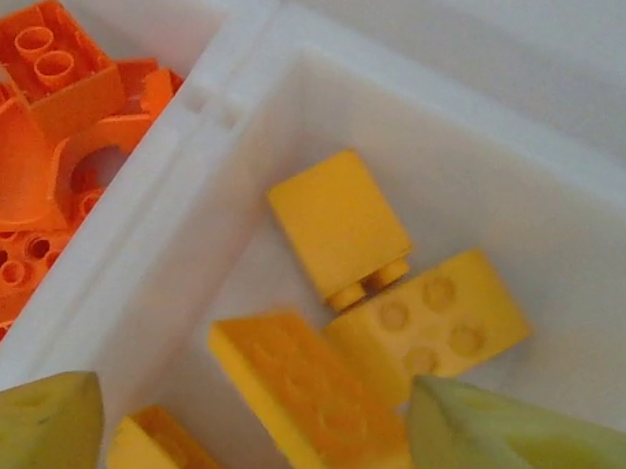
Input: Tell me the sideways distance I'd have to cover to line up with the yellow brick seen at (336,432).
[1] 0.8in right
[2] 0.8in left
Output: [1] 0.8in right
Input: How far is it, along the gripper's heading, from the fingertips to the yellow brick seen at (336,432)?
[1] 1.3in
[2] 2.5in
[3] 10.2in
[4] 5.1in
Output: [1] 1.3in
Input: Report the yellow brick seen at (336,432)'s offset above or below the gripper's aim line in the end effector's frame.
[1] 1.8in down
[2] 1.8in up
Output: [1] 1.8in down
